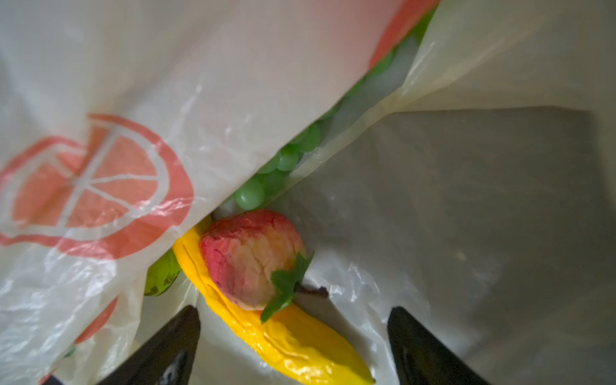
the green fruit side relative to gripper (left/right) - Left
gripper advance to level with the strawberry - 2.2 centimetres
the strawberry offset from gripper (L/R) - Left: 2.3 centimetres
claw alignment to the yellow banana - Right: 0.0 centimetres / down: 3.4 centimetres
the yellow banana ahead of fingertips along the gripper's pointing direction - 1.2 centimetres
vertical aim offset for the strawberry, gripper frame - Up: 1.2 centimetres
